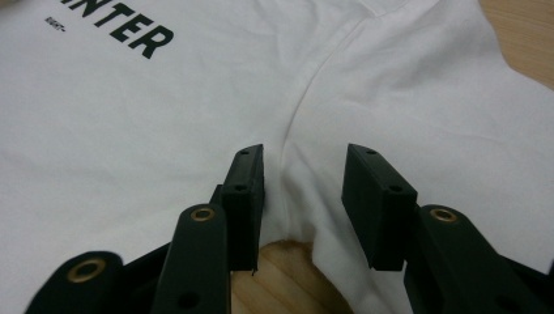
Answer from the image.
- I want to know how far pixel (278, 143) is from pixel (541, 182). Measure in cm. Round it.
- About 11 cm
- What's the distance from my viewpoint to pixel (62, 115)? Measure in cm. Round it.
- About 14 cm
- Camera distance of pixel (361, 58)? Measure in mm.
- About 150 mm
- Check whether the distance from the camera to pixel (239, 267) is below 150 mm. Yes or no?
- Yes
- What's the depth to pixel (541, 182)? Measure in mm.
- About 111 mm
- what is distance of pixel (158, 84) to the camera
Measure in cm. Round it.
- About 15 cm
